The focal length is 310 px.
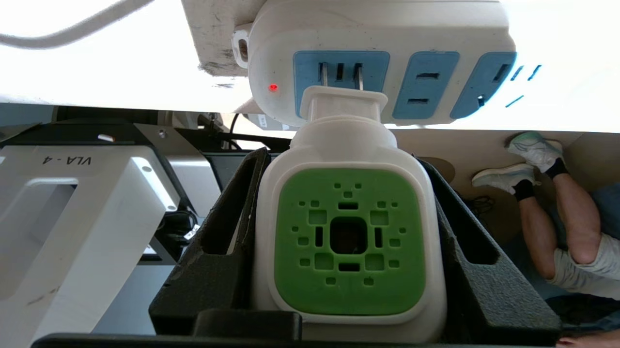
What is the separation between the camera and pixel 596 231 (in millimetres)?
1208

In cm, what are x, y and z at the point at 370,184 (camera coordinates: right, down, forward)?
(1.7, 0.3, 8.9)

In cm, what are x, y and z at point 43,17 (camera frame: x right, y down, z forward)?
(-14.6, -8.4, 16.6)

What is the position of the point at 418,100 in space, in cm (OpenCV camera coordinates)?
(5.1, -3.4, 14.7)

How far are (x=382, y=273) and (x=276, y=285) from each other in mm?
28

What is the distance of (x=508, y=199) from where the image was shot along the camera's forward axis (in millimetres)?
1504

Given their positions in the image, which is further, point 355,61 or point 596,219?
point 596,219

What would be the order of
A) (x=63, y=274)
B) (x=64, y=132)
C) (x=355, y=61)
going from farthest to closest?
(x=64, y=132), (x=63, y=274), (x=355, y=61)

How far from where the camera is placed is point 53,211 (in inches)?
15.18

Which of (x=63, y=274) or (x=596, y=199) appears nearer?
(x=63, y=274)

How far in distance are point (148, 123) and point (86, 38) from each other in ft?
0.940

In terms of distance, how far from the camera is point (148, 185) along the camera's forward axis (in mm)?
422

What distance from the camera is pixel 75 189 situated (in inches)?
14.18

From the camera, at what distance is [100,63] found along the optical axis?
7.36 inches

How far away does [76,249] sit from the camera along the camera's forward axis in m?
0.325

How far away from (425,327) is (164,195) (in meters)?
0.435

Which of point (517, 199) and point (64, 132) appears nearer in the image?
point (64, 132)

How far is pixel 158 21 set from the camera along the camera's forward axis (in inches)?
6.43

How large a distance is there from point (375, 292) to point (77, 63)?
0.218 meters

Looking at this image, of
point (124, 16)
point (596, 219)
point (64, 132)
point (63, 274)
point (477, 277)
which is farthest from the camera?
point (596, 219)

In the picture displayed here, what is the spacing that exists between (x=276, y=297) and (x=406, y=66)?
10.5cm

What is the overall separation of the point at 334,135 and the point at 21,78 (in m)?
0.229

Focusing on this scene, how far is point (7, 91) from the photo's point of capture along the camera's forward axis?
0.687ft
